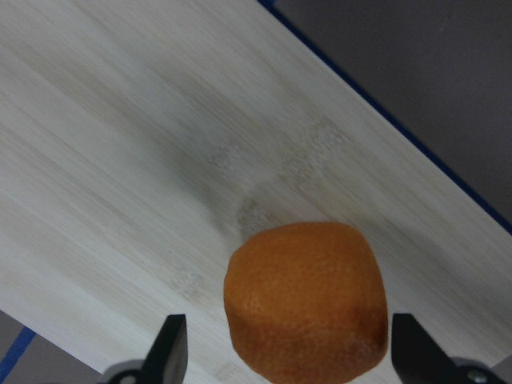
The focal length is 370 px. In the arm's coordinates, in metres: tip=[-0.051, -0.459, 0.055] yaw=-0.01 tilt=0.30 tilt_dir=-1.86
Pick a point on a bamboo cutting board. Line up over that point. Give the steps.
Bamboo cutting board: at (173, 128)
Spot straight below the gripper: (286, 326)
Gap right in the picture ≈ -0.057 m
Gap up in the picture ≈ 0.076 m
Picture right, in the arm's axes = (cos(yaw), sin(yaw)) = (cos(-0.01), sin(-0.01)) = (1.000, -0.010)
Picture up, in the arm's axes = (-sin(yaw), cos(yaw)) = (0.010, 1.000)
Move = gap right * picture right + gap up * picture up = -0.057 * (1.000, -0.010) + 0.076 * (0.010, 1.000) = (-0.056, 0.077) m
New position = tip + move = (-0.051, -0.459) + (-0.056, 0.077) = (-0.107, -0.382) m
Length of the move = sqrt((-0.056)^2 + 0.077^2) = 0.095 m
Lined up to begin with (within 0.02 m)? 0.095 >= 0.02, so no
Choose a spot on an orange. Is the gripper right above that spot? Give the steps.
Orange: at (305, 298)
Spot straight below the gripper: (286, 326)
Gap right in the picture ≈ 0.007 m
Gap up in the picture ≈ 0.026 m
Picture right, in the arm's axes = (cos(yaw), sin(yaw)) = (cos(-0.01), sin(-0.01)) = (1.000, -0.010)
Picture up, in the arm's axes = (-sin(yaw), cos(yaw)) = (0.010, 1.000)
Move = gap right * picture right + gap up * picture up = 0.007 * (1.000, -0.010) + 0.026 * (0.010, 1.000) = (0.007, 0.026) m
New position = tip + move = (-0.051, -0.459) + (0.007, 0.026) = (-0.044, -0.433) m
Length of the move = sqrt(0.007^2 + 0.026^2) = 0.027 m
Lined up (within 0.02 m)? 0.027 >= 0.02, so no
